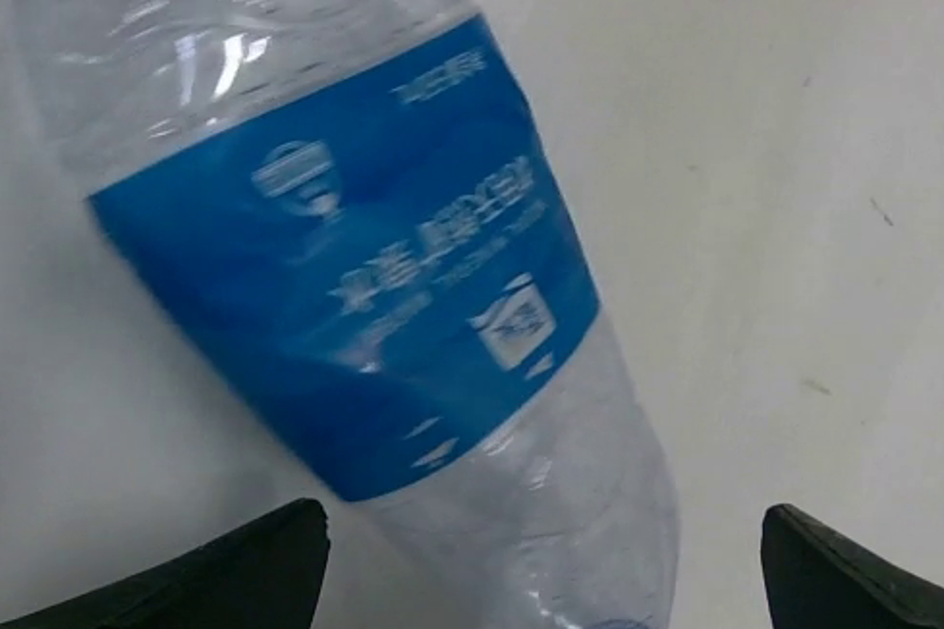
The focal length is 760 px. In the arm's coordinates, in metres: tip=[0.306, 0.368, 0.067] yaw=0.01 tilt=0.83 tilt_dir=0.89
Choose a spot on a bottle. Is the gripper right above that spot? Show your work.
Bottle: pixel (302, 141)
Spot straight below the gripper: (512, 501)
Offset right in the picture: about -0.039 m
Offset up in the picture: about 0.067 m
Picture right, in the arm's axes = (cos(yaw), sin(yaw)) = (cos(0.01), sin(0.01)) = (1.000, 0.010)
Picture up, in the arm's axes = (-sin(yaw), cos(yaw)) = (-0.010, 1.000)
Move = offset right * picture right + offset up * picture up = -0.039 * (1.000, 0.010) + 0.067 * (-0.010, 1.000) = (-0.040, 0.067) m
New position = tip + move = (0.306, 0.368) + (-0.040, 0.067) = (0.266, 0.435) m
Distance to move = sqrt((-0.040)^2 + 0.067^2) = 0.078 m
Lined up (within 0.02 m)? 0.078 >= 0.02, so no
